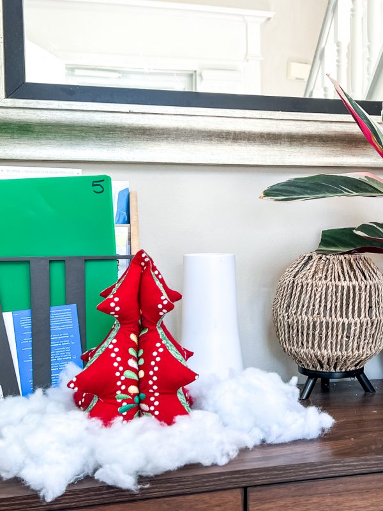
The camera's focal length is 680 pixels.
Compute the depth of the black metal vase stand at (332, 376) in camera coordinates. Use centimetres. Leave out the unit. 107.3
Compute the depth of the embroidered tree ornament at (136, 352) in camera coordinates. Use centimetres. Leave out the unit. 91.7
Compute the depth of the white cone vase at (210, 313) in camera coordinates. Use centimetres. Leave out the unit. 105.7
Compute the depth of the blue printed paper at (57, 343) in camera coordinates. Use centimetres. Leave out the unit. 101.6
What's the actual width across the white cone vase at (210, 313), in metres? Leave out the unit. 0.084
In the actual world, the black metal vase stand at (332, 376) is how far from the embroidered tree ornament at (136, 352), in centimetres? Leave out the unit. 34.1
